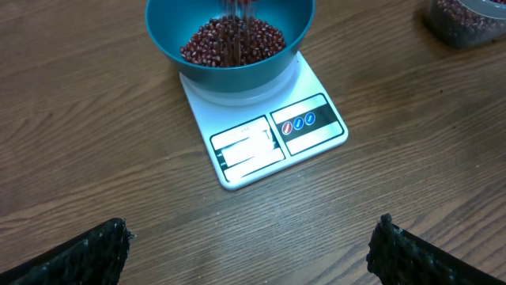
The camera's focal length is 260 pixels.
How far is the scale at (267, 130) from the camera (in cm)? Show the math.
True span ≈ 15.2 cm
Edges: (201, 134), (322, 85)
Apparent span = √((322 - 201)² + (134 - 85)²) = 131 px
Distance from the camera = focal length × true span / apparent span = 260 × 15.2 / 131 = 30.2 cm
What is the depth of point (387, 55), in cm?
34.9
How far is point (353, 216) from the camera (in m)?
0.263
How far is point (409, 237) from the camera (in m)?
0.078
